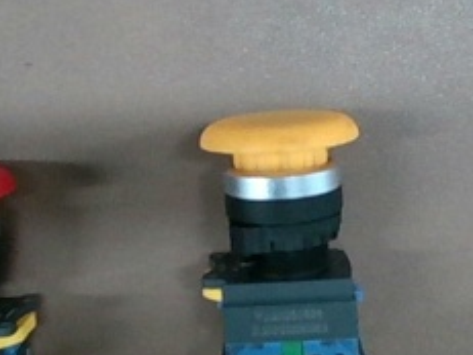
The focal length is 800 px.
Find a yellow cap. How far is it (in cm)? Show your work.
Location: (271, 142)
Edge pixels: (208, 149), (356, 136)
Apparent size = √((356 - 208)² + (149 - 136)²) = 149 px
True size ≈ 3.7 cm
Depth = focal length · true size / apparent size = 800 · 3.7 / 149 = 19.9 cm
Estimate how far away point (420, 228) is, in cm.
22.0
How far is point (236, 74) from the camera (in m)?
0.21
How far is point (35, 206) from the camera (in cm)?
21.7
